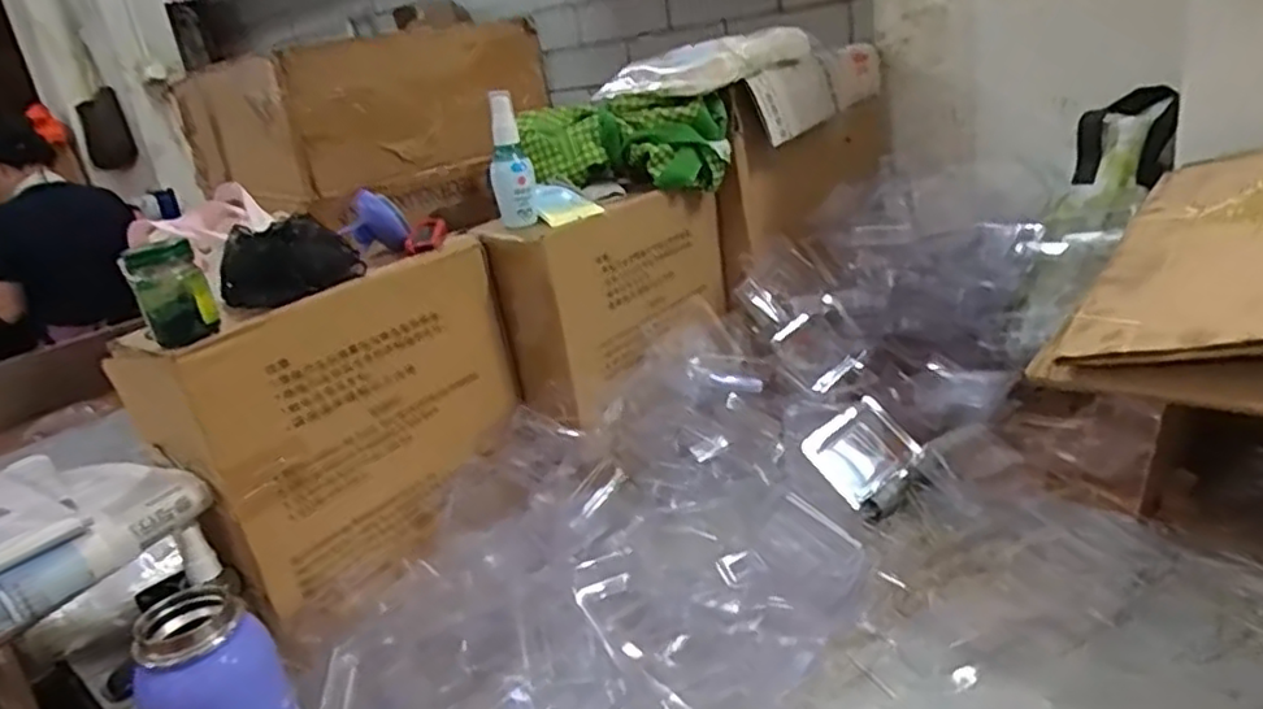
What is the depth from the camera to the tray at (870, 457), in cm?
70.0
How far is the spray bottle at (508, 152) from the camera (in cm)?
70.8
